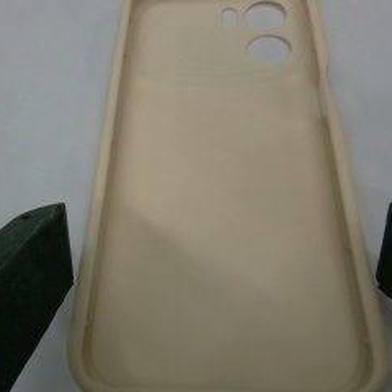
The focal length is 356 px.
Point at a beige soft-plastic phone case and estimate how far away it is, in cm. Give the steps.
Location: (227, 214)
Edge pixels: (92, 196), (355, 196)
Size in the image = 355 - 92 = 263 px
True size ≈ 10.0 cm
Distance from the camera = focal length * true size / size in the image = 356 * 10.0 / 263 = 13.5 cm
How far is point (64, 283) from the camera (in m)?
0.094
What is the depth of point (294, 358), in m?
0.098
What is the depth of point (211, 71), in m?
0.182
